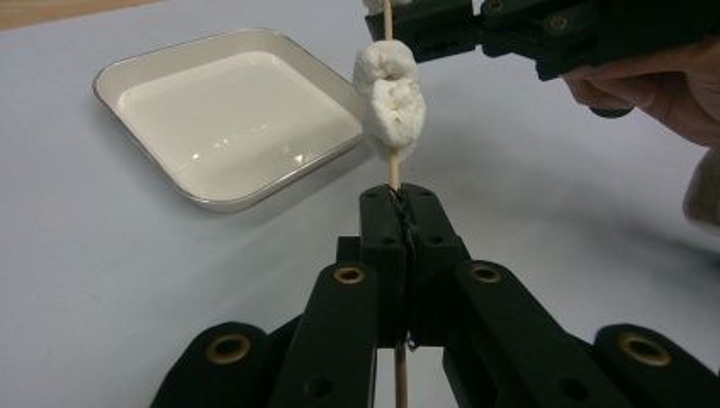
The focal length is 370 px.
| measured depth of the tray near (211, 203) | 19.8 cm |
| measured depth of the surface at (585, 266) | 24.3 cm |
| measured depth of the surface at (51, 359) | 15.6 cm |
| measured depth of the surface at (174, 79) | 27.7 cm |
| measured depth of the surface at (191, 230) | 20.5 cm |
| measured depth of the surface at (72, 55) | 27.6 cm |
